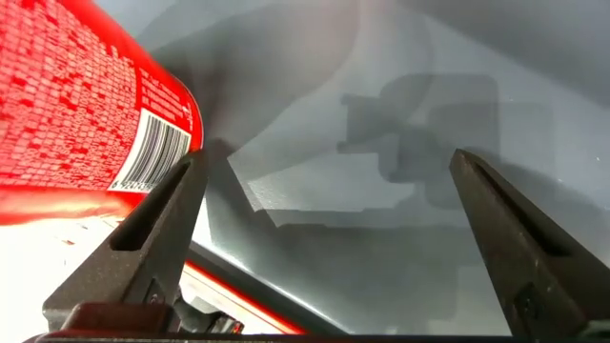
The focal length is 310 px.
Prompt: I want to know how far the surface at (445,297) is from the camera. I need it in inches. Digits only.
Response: 5.0

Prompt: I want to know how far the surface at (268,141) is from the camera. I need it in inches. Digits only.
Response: 5.4

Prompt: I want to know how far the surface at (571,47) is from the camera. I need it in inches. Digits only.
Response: 5.6

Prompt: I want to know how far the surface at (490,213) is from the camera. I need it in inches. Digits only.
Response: 3.8

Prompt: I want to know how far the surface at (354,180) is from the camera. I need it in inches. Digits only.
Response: 5.3

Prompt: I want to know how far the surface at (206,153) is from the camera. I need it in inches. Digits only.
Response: 5.1

